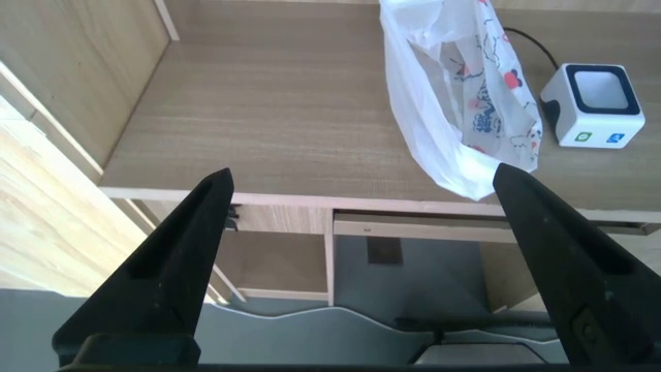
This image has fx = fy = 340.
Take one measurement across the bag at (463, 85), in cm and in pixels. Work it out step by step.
Real size ≈ 18.2 cm
Edges: (393, 114), (518, 63)
Apparent size = √((518 − 393)² + (114 − 63)²) = 135 px
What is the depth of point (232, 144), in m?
0.487
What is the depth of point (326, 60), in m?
0.593
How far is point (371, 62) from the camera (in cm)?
59.1
